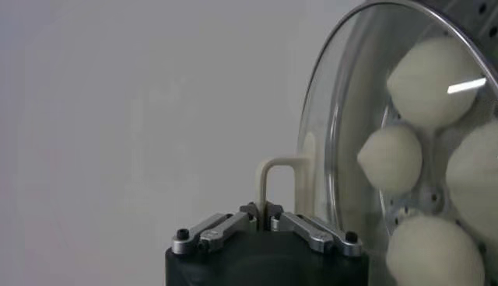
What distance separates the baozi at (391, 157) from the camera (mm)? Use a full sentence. In camera coordinates, the baozi at (391, 157) has a depth of 245 millimeters.
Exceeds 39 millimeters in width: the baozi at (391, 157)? yep
